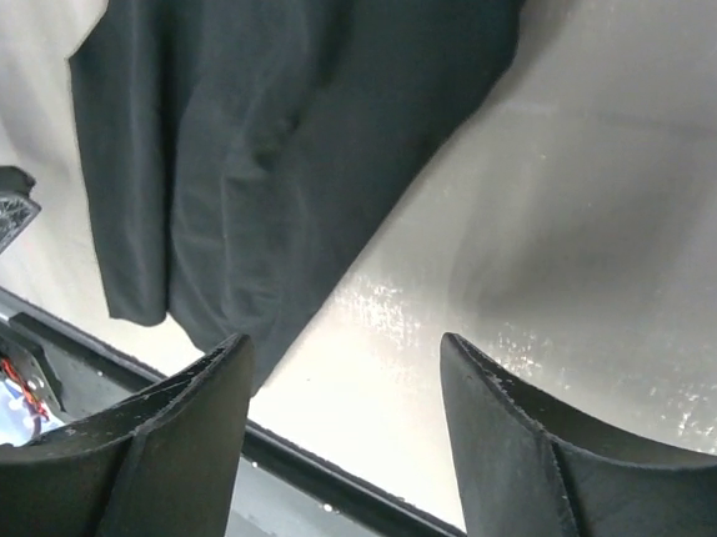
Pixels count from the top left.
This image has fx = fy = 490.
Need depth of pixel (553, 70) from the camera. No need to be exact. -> 11 centimetres
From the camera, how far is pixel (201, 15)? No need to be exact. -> 15 centimetres
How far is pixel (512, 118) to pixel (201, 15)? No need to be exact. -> 10 centimetres
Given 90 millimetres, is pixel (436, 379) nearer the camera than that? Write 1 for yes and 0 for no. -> 0
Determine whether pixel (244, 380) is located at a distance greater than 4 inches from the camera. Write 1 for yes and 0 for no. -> 1
